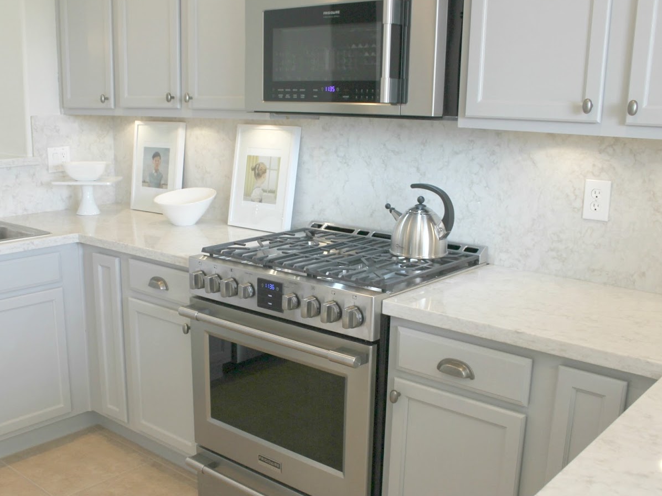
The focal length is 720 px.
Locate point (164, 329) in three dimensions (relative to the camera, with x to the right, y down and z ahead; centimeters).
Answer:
(-66, 32, 283)

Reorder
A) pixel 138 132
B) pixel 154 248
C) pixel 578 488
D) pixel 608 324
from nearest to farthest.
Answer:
1. pixel 578 488
2. pixel 608 324
3. pixel 154 248
4. pixel 138 132

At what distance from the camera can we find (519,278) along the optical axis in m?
2.40

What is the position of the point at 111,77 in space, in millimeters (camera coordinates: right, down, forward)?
(-1023, -794, 3324)

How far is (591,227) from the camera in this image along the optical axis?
235cm

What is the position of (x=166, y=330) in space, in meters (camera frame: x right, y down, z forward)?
(-0.65, 0.33, 2.82)

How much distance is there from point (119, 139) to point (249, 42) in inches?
57.2

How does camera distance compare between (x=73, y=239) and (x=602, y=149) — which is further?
(x=73, y=239)

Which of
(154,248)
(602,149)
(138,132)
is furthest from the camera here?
(138,132)

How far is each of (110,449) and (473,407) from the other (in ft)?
6.11

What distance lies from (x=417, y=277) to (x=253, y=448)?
0.84 metres

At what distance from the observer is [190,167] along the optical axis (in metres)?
3.52

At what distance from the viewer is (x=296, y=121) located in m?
3.04

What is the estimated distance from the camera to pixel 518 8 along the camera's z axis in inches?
82.3

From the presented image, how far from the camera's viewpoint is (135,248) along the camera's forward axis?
281 centimetres

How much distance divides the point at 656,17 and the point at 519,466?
1210 mm

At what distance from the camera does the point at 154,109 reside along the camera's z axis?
3180mm

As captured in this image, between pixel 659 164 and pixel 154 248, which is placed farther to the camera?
pixel 154 248

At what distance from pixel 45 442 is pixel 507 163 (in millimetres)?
2340

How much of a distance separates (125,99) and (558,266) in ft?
6.72

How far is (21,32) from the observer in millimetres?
3443

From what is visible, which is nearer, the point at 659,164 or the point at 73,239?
the point at 659,164

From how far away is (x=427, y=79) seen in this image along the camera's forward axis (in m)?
2.24
